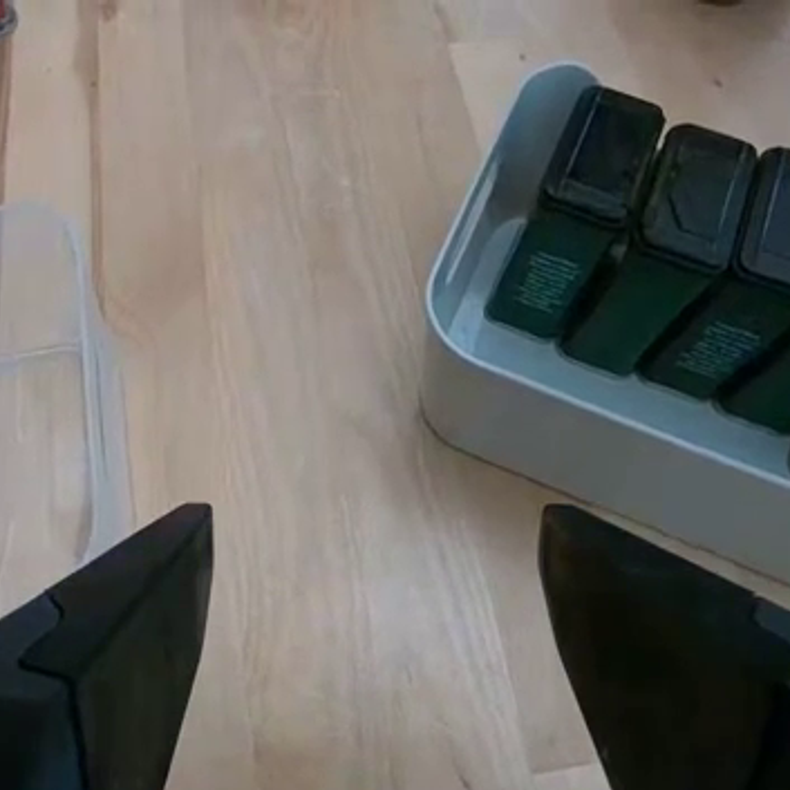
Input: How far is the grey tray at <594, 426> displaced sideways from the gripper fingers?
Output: Right 7.7 centimeters.
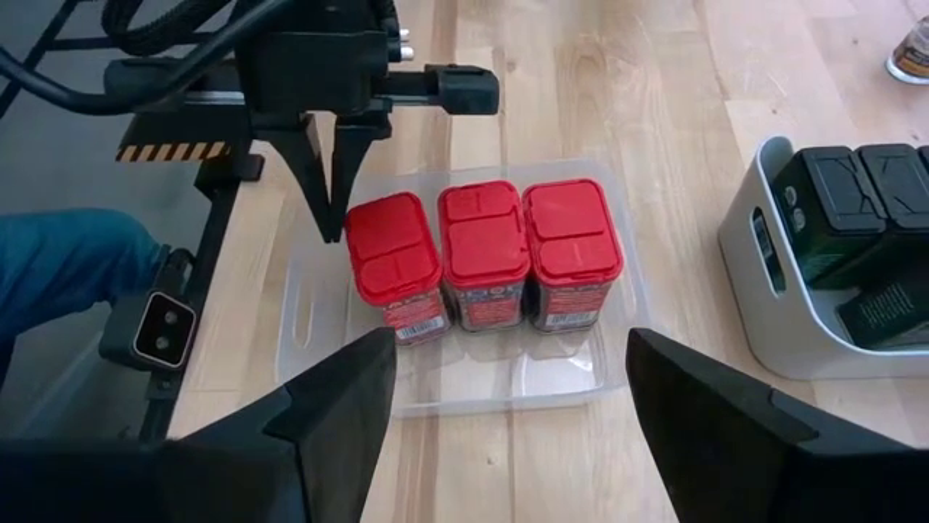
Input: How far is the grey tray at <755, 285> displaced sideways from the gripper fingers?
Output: Right 16.7 centimeters.
